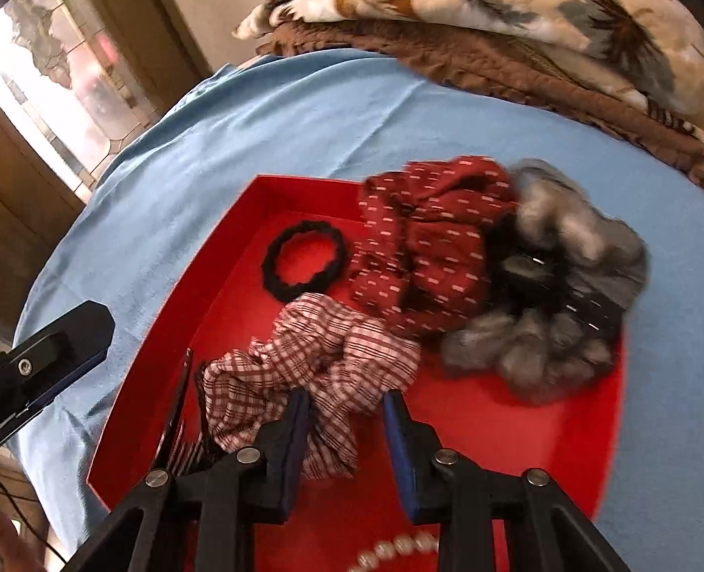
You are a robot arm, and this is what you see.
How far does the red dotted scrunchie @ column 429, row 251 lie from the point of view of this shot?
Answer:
11.0 cm
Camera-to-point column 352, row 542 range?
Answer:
10.3 cm
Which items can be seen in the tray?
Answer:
Scrunchies, a black hair tie, a dark clip-like item and some pearl-like beads.
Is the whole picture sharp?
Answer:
No, the picture looks somewhat soft and blurry in places.
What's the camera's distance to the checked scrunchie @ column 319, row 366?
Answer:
12.4 cm
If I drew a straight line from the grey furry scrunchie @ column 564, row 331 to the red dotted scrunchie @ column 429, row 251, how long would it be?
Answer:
6.8 cm
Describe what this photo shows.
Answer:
A red tray holding several hair accessories sits on a light blue cloth, with the dark jaws of a gripper reaching in from the bottom edge. Folded fabric lies behind the tray, and a patterned glass panel is visible at the upper left.
